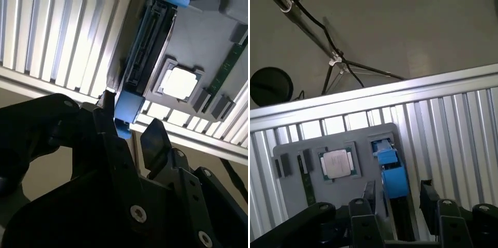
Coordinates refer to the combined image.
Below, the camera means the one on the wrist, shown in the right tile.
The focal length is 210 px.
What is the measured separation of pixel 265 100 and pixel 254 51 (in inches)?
11.60

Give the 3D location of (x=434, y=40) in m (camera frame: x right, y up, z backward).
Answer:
(0.339, 0.469, -1.138)

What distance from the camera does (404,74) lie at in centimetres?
114.7

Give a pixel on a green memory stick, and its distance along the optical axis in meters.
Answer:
[307,188], 0.321 meters

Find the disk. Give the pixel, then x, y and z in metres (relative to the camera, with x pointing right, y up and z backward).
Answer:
[392, 175], at (0.017, -0.046, -0.180)

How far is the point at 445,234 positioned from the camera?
0.08 meters

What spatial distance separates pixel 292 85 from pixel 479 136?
1102mm

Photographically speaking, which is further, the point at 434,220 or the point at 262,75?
the point at 262,75

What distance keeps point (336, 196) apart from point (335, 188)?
0.01 m

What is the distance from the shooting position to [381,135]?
1.064ft

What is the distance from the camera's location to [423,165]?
335 mm

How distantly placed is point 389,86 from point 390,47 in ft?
2.93

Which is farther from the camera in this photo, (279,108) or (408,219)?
(279,108)

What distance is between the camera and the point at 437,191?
33.5 centimetres

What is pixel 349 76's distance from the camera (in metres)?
1.12

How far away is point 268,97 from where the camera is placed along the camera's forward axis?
1.18m

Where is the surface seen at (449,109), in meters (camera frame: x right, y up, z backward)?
(0.124, 0.023, -0.334)

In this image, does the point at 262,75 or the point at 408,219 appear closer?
the point at 408,219

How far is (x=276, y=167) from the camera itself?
317 millimetres
